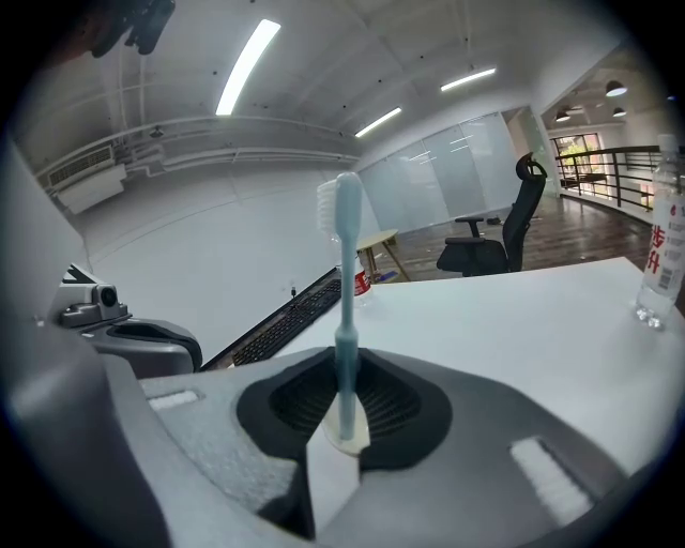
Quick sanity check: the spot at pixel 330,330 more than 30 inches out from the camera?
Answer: no
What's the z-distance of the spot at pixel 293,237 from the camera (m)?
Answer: 2.833 metres
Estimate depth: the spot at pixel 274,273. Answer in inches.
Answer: 99.8 inches
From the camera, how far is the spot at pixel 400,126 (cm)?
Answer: 310.2 centimetres
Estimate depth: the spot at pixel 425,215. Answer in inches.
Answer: 152.3 inches
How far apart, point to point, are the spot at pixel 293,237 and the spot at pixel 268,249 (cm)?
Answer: 55.0 centimetres
